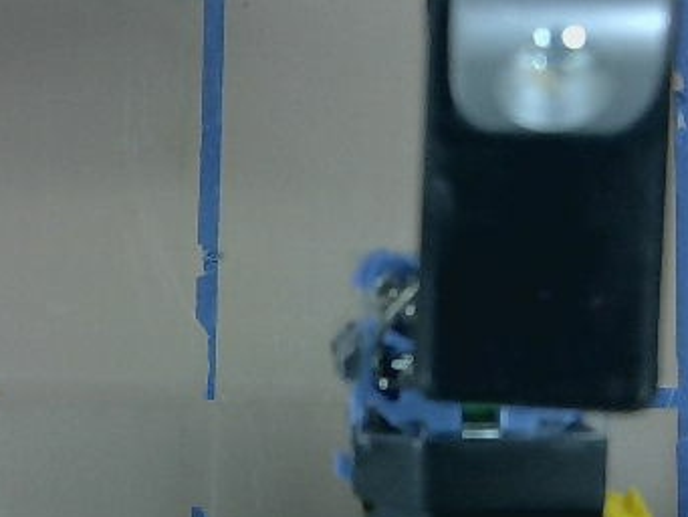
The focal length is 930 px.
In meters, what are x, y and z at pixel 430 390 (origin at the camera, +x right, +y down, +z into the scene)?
(0.011, 0.016, 0.115)

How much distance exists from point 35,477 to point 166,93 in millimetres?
197

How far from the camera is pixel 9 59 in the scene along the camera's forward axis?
0.470 m

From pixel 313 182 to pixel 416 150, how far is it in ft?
0.178

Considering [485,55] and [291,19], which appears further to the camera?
[291,19]

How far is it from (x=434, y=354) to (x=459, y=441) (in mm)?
11

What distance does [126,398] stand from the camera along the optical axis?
17.80 inches

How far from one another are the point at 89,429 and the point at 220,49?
0.647 feet

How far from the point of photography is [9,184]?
1.518 ft

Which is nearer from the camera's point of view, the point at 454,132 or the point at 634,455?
the point at 454,132

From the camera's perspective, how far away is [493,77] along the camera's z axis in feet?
0.380

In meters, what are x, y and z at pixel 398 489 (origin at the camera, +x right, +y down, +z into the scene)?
(0.007, 0.030, 0.119)

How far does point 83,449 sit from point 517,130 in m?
0.378

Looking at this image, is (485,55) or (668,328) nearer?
(485,55)

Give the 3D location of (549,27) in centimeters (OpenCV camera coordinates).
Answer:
(2.5, -2.8, 11.4)

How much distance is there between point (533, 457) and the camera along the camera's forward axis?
12.0cm

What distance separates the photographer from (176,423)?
0.451 meters

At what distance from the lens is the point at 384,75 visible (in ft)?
1.559

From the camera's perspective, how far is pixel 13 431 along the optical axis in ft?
1.473

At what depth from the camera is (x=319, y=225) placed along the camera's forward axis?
0.465 m

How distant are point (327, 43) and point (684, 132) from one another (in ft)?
0.617
